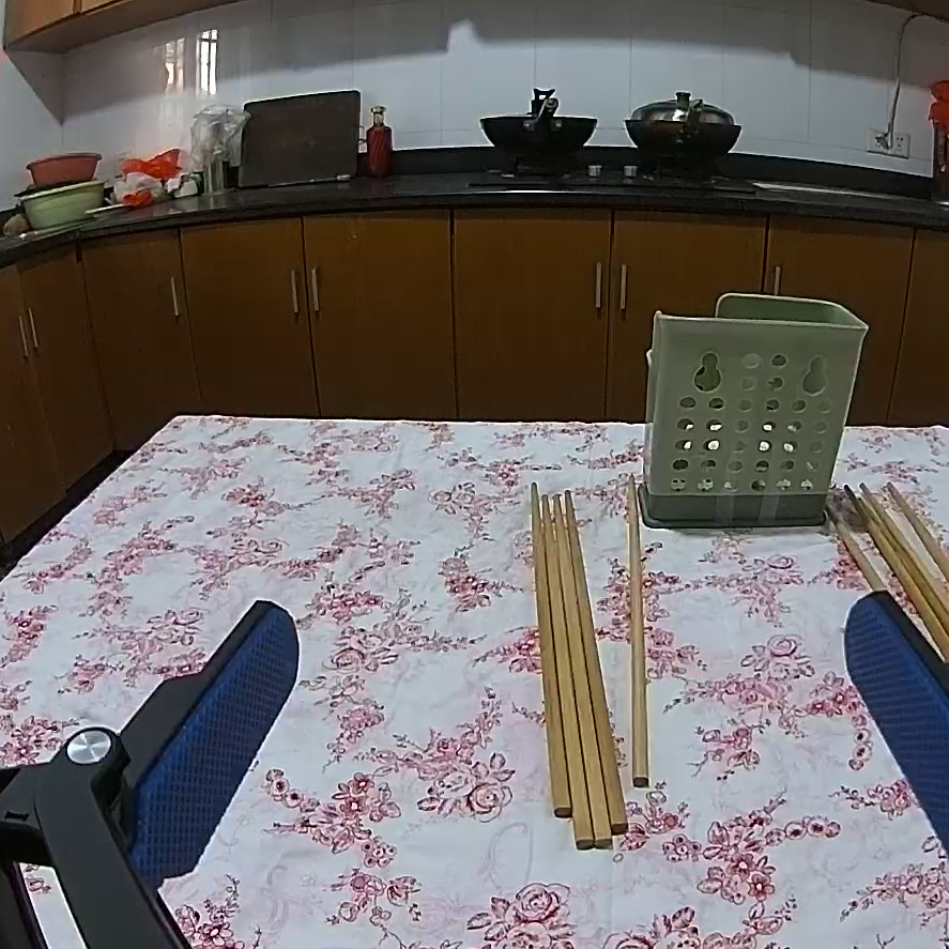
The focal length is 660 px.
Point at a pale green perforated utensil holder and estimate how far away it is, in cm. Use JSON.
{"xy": [749, 392], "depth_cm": 39.3}
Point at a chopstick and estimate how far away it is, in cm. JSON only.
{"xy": [637, 585], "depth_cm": 36.5}
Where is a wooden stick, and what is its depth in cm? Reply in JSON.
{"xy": [541, 576], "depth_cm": 37.7}
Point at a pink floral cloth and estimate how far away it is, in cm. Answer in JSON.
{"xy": [393, 908], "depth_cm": 18.1}
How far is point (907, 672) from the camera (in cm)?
8.9
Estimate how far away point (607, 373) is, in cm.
164.1
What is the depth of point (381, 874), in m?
0.194
